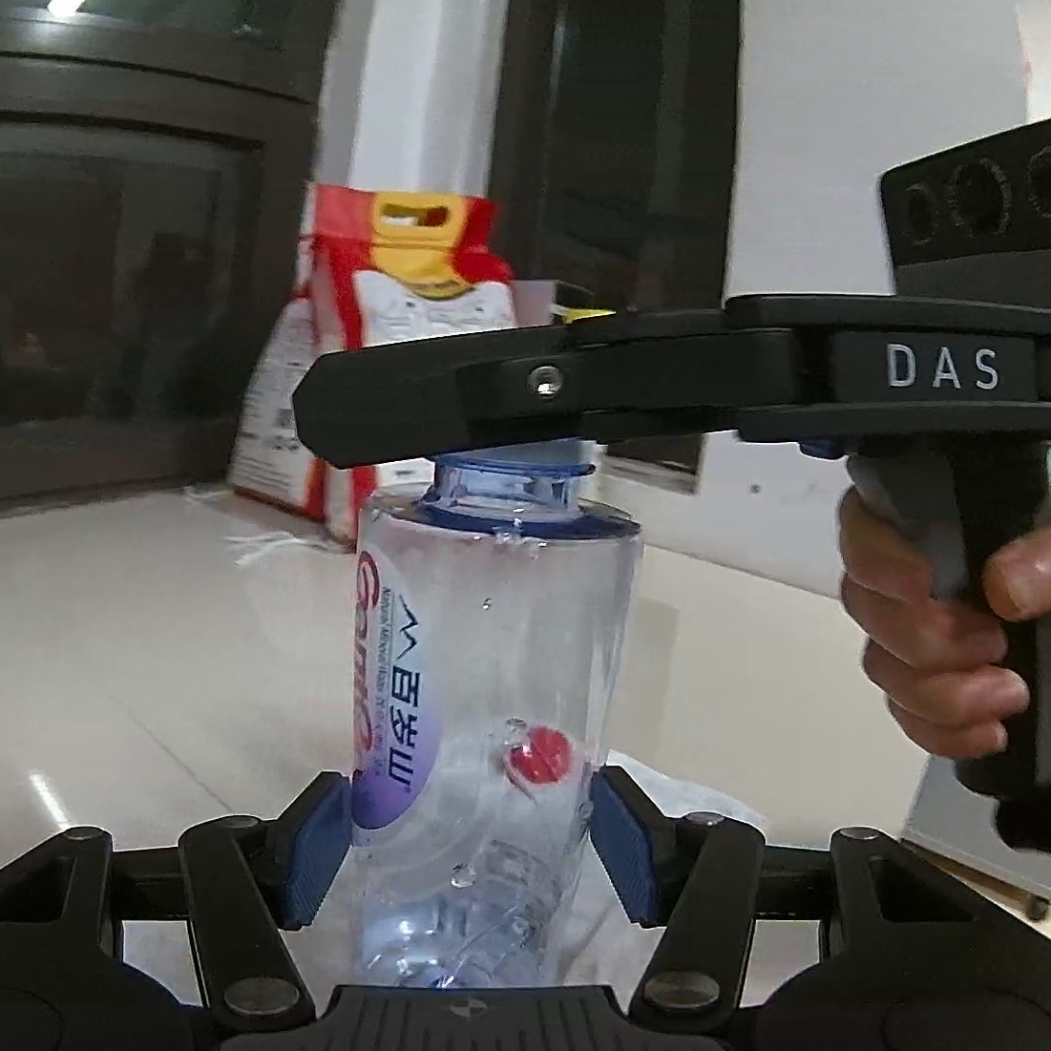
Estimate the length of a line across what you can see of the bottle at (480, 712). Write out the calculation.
Real size ≈ 4.6 cm
Edge pixels: (354, 708), (604, 717)
Size in pixels = √((604 - 354)² + (717 - 708)²) = 250 px
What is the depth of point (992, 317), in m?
0.073
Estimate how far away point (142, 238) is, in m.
0.732
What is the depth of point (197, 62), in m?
0.658
